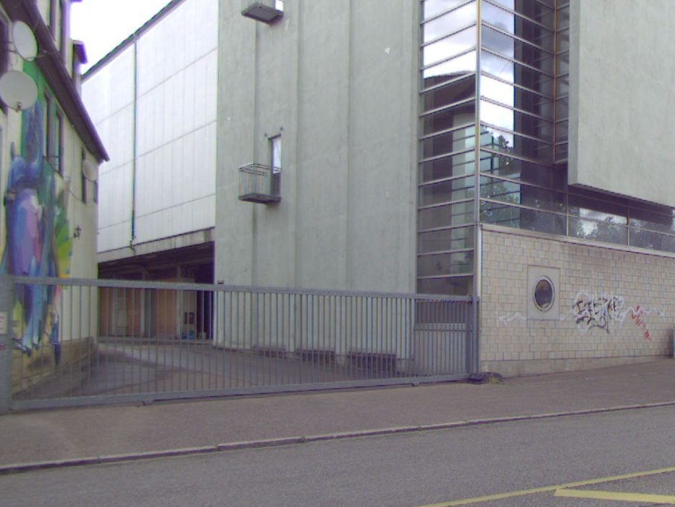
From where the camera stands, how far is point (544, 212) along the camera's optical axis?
19306 mm

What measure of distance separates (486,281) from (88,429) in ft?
33.9

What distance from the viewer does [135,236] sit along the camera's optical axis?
40.9 m

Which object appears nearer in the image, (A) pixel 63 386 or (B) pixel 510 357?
(A) pixel 63 386

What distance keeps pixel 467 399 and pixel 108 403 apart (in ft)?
19.2

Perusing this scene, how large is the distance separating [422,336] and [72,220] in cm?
1059

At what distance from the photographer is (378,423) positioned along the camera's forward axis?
10.1m

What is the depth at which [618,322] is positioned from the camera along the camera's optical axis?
807 inches

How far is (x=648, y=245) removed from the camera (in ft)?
70.8

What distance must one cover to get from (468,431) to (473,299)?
8.16m

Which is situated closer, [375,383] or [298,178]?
[375,383]

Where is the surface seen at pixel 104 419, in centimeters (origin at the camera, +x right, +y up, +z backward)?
(-315, -224, -1060)

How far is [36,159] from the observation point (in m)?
17.1

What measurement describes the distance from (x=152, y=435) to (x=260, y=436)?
4.33 ft

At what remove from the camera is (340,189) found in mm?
21935

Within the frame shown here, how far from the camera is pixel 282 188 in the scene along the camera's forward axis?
82.6 ft

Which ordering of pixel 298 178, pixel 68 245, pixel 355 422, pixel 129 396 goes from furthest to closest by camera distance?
pixel 298 178
pixel 68 245
pixel 129 396
pixel 355 422

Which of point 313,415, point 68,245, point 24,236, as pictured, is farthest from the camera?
point 68,245

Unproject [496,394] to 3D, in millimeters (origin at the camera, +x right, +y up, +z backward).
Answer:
(2984, -2539, -13082)

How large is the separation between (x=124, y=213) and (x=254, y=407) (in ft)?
107

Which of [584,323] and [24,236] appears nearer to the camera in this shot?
[24,236]

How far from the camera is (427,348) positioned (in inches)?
725

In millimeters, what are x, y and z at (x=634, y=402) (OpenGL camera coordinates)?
(5311, -2549, -11989)
